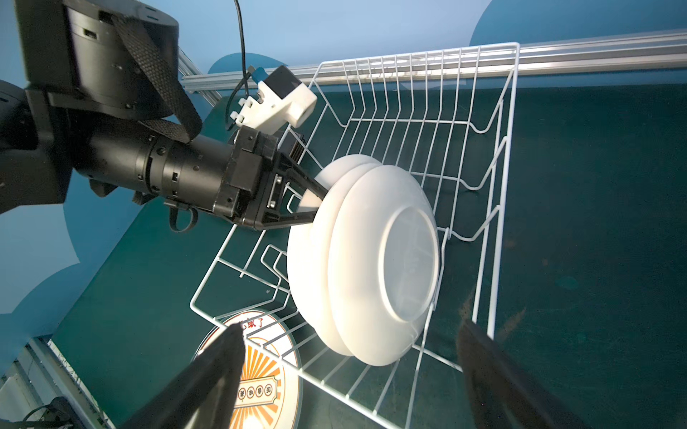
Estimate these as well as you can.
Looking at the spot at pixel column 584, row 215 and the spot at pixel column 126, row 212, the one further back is the spot at pixel column 126, row 212.
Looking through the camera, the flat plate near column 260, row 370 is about 0.35 m away.
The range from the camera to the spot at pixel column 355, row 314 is 0.22 m.
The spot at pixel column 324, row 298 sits 0.21 m from the camera.
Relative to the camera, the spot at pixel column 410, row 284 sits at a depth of 0.26 m.
